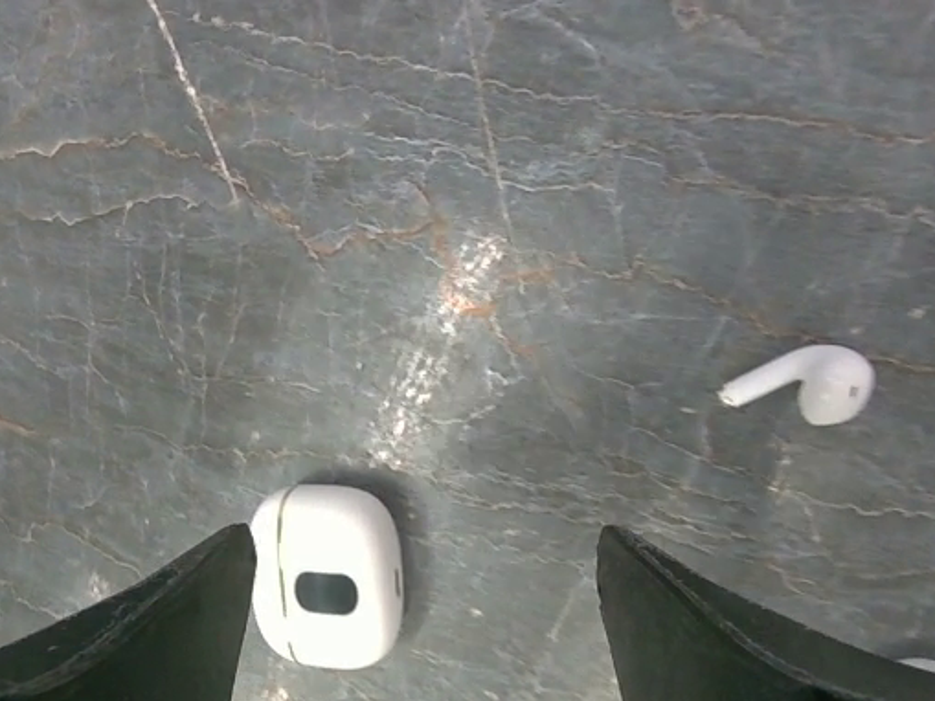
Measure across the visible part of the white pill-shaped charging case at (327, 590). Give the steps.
True size ≈ 5.2 cm
Opposite edges: (325, 484), (329, 666)
Size in the image = √((329 − 325)² + (666 − 484)²) = 182 px
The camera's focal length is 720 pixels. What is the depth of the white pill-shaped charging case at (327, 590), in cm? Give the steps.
Distance from the camera = focal length × true size / size in the image = 720 × 5.2 / 182 = 20.6 cm
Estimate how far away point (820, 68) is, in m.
0.158
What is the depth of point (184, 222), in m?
0.217
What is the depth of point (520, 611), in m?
0.205
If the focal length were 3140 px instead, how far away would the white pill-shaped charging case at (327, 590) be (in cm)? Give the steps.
Distance from the camera = focal length × true size / size in the image = 3140 × 5.2 / 182 = 89.7 cm
